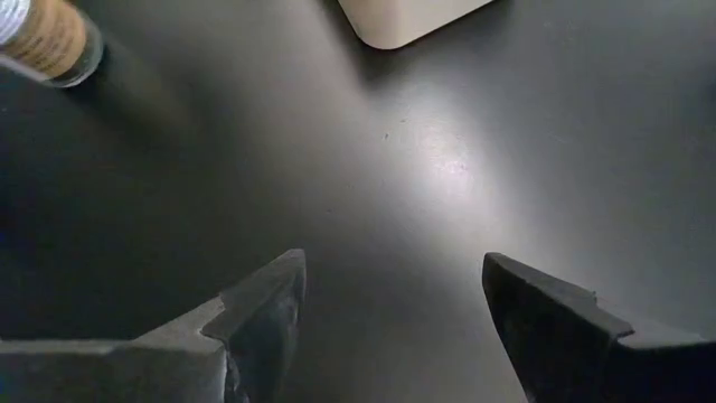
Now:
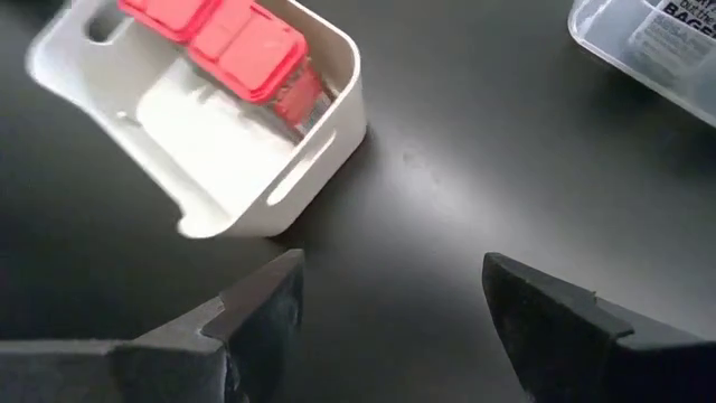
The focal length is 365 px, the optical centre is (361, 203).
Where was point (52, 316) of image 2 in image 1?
[132, 32]
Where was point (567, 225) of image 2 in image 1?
[701, 131]
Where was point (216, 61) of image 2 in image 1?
out of view
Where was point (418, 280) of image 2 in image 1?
[526, 128]
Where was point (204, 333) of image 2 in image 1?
on the gripper
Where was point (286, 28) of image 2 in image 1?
out of view
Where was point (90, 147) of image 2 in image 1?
out of view
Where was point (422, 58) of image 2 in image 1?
out of view
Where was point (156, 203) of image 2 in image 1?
out of view
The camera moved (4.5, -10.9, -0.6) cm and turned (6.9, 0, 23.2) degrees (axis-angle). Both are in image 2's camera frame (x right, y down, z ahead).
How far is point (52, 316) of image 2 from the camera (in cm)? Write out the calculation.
Match in image 1: (132, 32)
Lens distortion: small
Corrected for the turn = (132, 32) rotated by (-6.9, 0, -23.2) degrees = (101, 180)
Parallax in y = 180 - 316 = -136 px
Pixels from centre = 180 - 203 = -23 px
Depth = (focal length * move down - pixels from centre * move ahead) / parallax = (365 * (-10.9) - (-23) * (-0.6)) / (-136) = (-3978.5 - 13.8) / (-136) = -3992.3 / (-136) = 29.4 cm
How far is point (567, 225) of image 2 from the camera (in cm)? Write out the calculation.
Match in image 1: (701, 131)
Lens distortion: small
Corrected for the turn = (701, 131) rotated by (-6.9, 0, -23.2) degrees = (643, 52)
Parallax in y = 52 - 225 = -173 px
Pixels from centre = 52 - 203 = -151 px
Depth = (focal length * move down - pixels from centre * move ahead) / parallax = (365 * (-10.9) - (-151) * (-0.6)) / (-173) = (-3978.5 - 90.6) / (-173) = -4069.1 / (-173) = 23.5 cm
